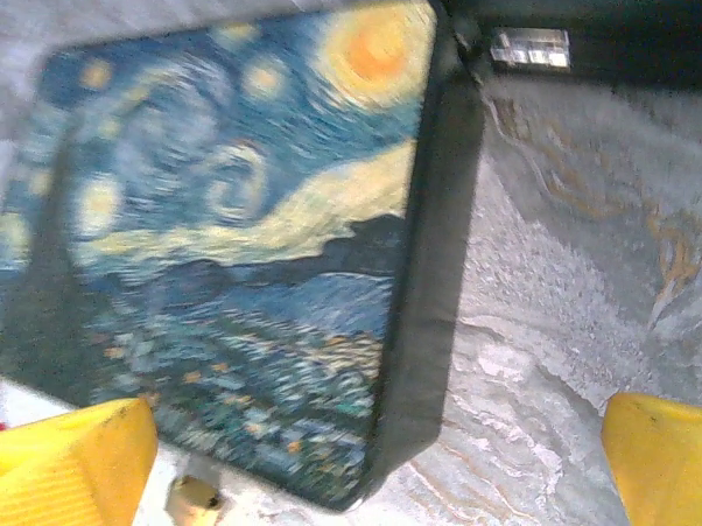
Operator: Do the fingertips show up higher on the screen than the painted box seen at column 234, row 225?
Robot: No.
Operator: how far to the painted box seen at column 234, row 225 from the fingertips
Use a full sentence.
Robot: The separation between the fingertips and the painted box measures 107 mm.
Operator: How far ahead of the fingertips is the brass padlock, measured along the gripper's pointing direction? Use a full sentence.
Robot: Looking down the gripper's axis, the fingertips are behind the brass padlock by 87 mm.
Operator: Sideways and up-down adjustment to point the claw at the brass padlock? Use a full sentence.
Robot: For the TCP to aim directly at the brass padlock, the required in-plane correction is 94 mm to the left and 148 mm down.
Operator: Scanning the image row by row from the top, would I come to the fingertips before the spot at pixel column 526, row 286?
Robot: No.
